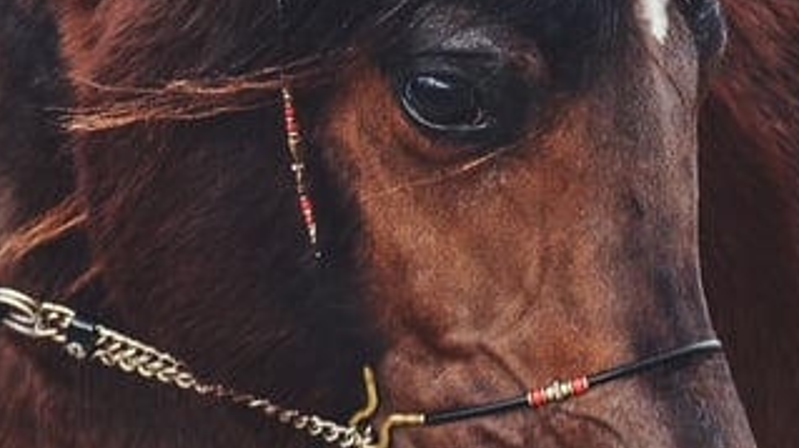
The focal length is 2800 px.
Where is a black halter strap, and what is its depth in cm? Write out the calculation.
Pixel: (572, 386)
Edges: (419, 424), (722, 346)
Size in pixels = √((722 − 419)² + (424 − 346)²) = 313 px
Physical size ≈ 13.7 cm
Depth = focal length × physical size ÷ size in pixels = 2800 × 13.7 ÷ 313 = 122.6 cm
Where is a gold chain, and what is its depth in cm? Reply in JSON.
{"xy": [179, 376], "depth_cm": 130.4}
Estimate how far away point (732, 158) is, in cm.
146.6
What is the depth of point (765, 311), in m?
1.47
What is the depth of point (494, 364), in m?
1.24
